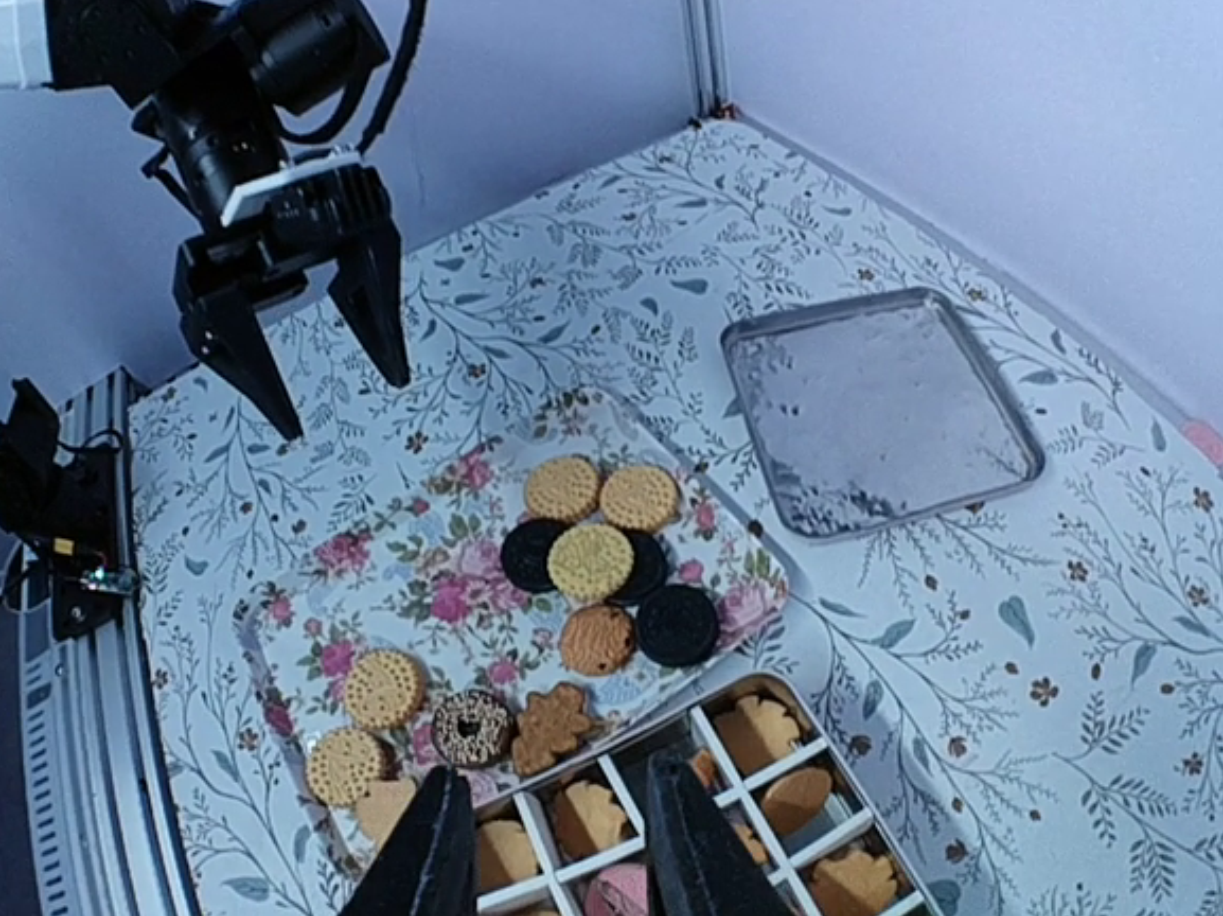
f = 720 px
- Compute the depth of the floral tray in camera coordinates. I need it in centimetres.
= 43.8
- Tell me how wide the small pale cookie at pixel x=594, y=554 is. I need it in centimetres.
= 4.7
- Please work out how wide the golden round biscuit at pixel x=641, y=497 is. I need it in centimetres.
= 4.7
